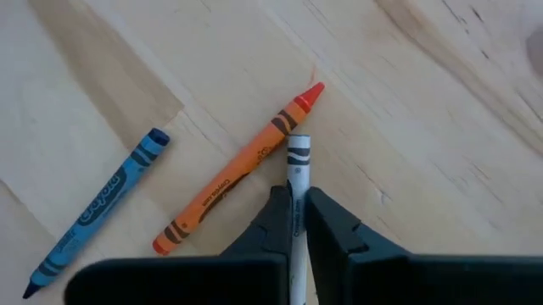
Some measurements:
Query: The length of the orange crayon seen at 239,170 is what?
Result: 3.7 inches
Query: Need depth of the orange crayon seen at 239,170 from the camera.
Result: 4.2 inches
